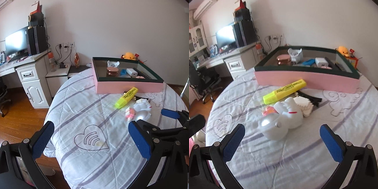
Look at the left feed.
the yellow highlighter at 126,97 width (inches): 1.0
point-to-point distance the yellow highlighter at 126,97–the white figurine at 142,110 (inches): 2.8
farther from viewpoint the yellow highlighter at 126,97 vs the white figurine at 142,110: yellow highlighter
